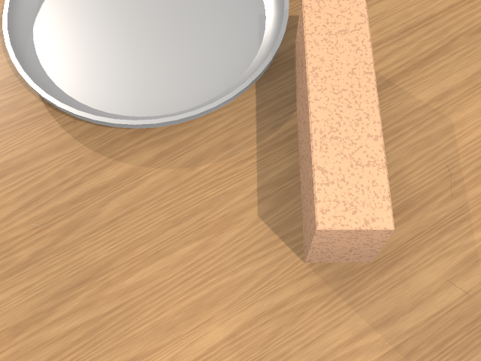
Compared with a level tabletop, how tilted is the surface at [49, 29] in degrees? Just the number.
0
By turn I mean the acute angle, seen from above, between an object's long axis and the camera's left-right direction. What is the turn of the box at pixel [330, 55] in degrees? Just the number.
90
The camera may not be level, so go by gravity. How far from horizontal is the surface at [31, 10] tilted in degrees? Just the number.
28
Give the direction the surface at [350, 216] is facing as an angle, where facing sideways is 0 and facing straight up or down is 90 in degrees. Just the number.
90
